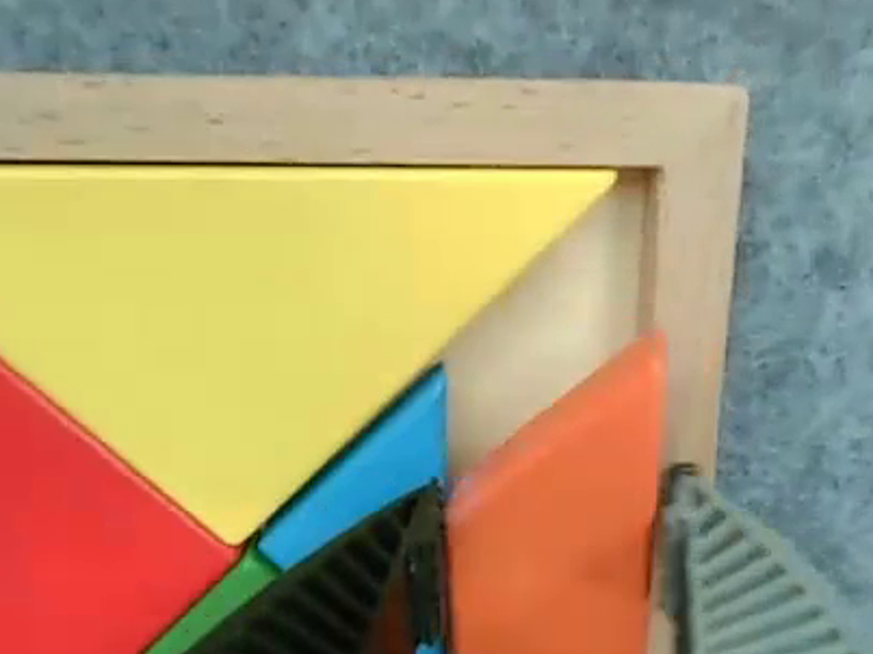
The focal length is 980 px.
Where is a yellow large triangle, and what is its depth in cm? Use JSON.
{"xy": [219, 317], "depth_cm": 11.8}
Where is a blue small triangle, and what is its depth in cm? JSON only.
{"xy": [399, 453], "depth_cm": 12.5}
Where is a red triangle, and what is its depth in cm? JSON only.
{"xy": [29, 557], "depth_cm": 12.8}
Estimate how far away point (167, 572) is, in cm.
12.9
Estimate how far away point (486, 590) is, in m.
0.123
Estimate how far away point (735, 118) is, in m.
0.113
